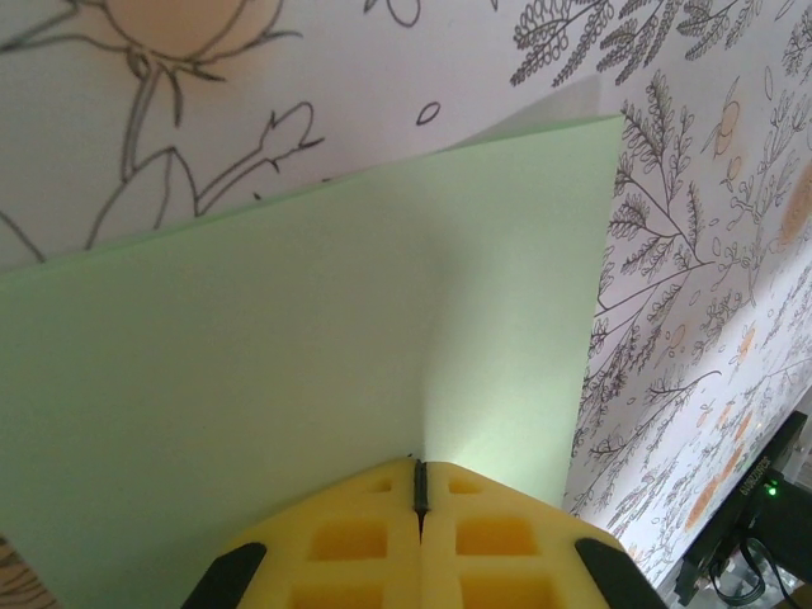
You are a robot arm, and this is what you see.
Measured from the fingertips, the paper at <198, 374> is 0.05 meters away.
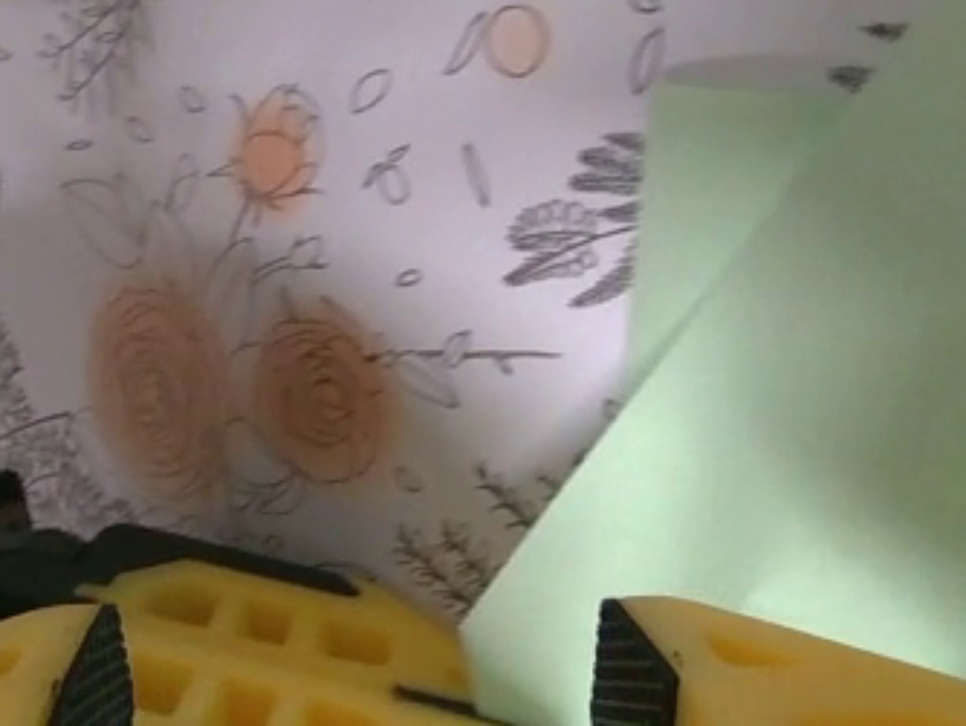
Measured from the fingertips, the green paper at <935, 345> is 0.06 meters away.
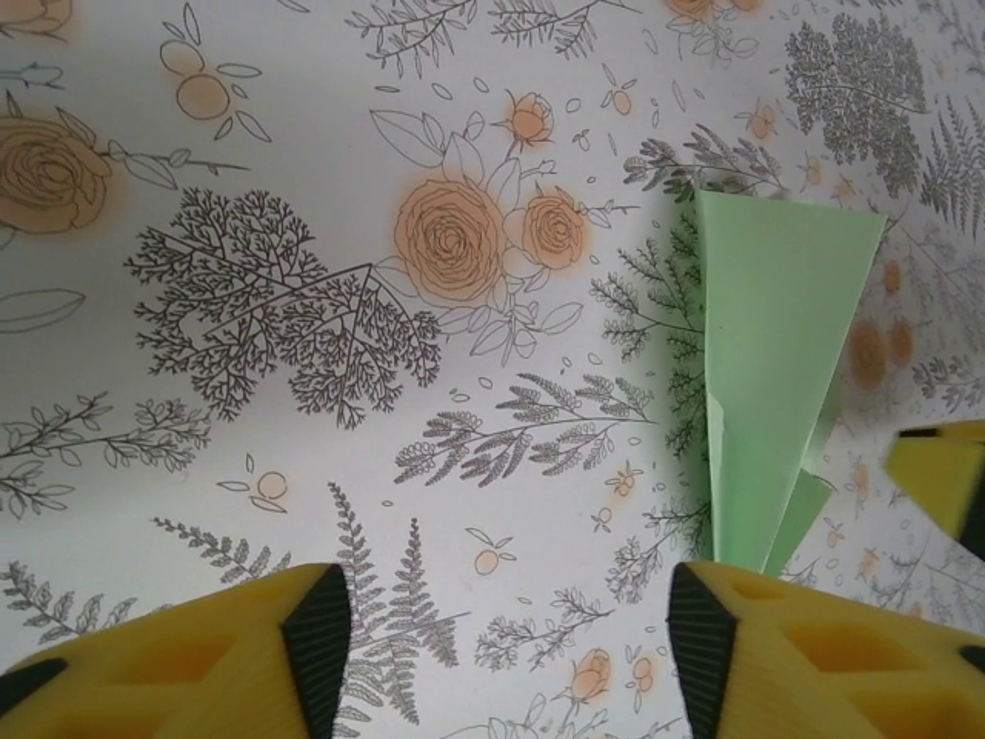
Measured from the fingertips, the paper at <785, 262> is 0.20 meters away.
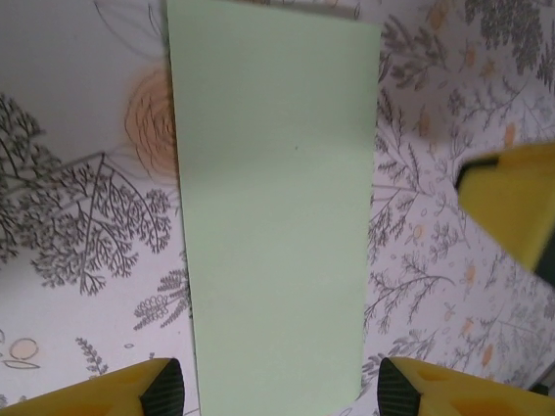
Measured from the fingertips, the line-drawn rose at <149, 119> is 0.10 meters away.
